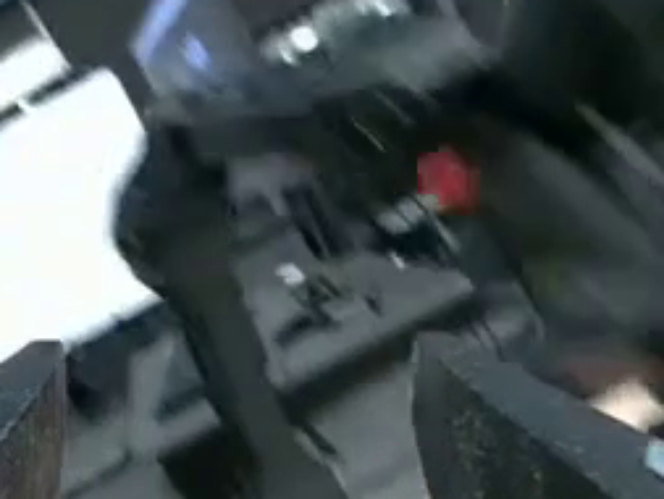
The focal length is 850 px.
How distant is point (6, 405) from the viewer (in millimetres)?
79

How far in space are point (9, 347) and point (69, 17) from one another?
1.42 metres

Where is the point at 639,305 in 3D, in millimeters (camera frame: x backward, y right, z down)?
(-309, 100, 19)

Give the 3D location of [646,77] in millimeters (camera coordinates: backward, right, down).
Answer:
(-316, 106, -60)

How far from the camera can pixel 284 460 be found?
64.7 centimetres

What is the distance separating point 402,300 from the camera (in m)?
1.13

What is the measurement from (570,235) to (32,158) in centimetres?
337.2

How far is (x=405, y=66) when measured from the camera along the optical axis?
382 mm

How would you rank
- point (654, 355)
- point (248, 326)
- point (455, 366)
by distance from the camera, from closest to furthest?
point (455, 366) → point (654, 355) → point (248, 326)

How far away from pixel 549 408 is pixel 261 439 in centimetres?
56.4

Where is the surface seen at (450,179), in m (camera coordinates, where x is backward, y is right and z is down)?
(-0.381, 0.048, -0.030)

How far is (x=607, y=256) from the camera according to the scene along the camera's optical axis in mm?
325

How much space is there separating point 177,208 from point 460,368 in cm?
46.1

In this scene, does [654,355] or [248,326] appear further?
[248,326]

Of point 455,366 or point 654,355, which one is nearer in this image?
point 455,366

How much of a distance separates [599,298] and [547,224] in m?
0.04

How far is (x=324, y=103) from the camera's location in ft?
1.33

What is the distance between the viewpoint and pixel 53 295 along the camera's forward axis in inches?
134.62

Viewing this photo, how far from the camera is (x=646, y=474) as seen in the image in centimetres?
7.6

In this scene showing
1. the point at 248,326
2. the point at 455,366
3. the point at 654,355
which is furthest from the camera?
the point at 248,326

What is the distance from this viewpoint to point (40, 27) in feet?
11.15

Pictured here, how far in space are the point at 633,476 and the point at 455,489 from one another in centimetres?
2.6
